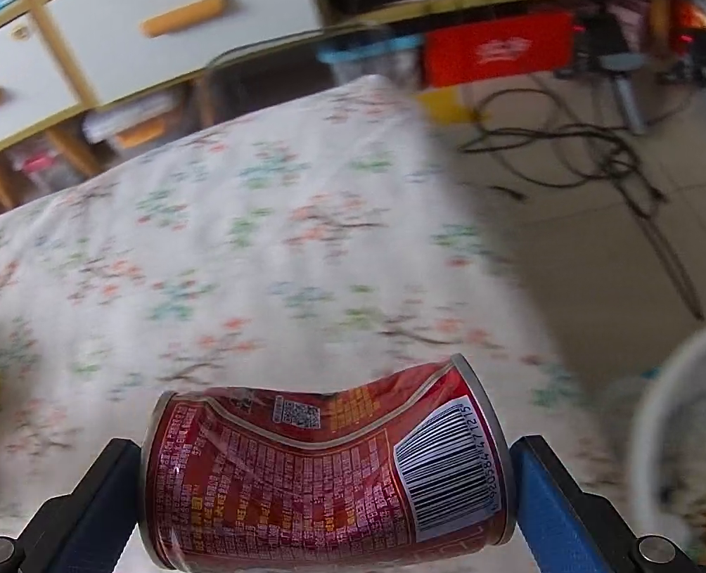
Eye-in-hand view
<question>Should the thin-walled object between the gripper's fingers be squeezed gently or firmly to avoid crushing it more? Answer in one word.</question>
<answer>Gently</answer>
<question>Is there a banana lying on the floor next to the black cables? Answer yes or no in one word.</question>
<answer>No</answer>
<question>Which of the dented red drink can located at [318, 484] and the spot at [70, 110] is at the greater distance from the camera?</question>
<answer>the spot at [70, 110]</answer>
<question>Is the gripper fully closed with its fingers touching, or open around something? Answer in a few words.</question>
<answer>Open around something</answer>
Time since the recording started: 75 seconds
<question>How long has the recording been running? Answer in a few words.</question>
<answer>75 seconds</answer>
